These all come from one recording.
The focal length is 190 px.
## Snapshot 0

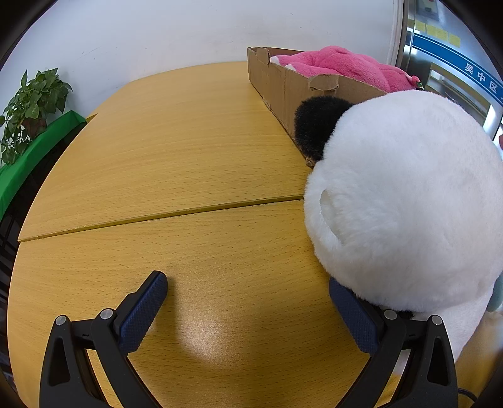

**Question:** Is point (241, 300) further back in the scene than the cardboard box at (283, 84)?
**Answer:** No.

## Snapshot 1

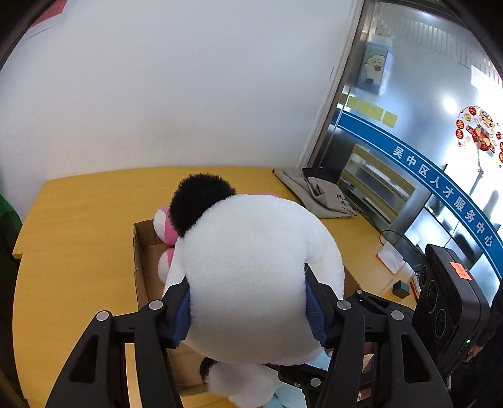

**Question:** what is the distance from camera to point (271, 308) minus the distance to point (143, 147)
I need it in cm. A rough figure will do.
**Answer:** -55 centimeters.

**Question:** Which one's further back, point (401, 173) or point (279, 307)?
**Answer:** Point (401, 173).

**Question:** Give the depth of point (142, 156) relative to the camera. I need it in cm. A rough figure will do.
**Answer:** 66 centimeters.

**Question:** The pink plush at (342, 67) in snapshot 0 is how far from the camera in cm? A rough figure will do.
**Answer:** 25 centimeters.

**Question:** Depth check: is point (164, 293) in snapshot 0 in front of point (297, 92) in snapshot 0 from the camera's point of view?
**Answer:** Yes.

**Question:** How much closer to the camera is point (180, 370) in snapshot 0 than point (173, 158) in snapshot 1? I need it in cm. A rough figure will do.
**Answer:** 66 centimeters.

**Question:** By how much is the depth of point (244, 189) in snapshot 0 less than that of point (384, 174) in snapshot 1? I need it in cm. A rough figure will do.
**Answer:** 62 centimeters.

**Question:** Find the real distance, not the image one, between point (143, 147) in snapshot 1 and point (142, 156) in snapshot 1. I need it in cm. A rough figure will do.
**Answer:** 4 centimeters.

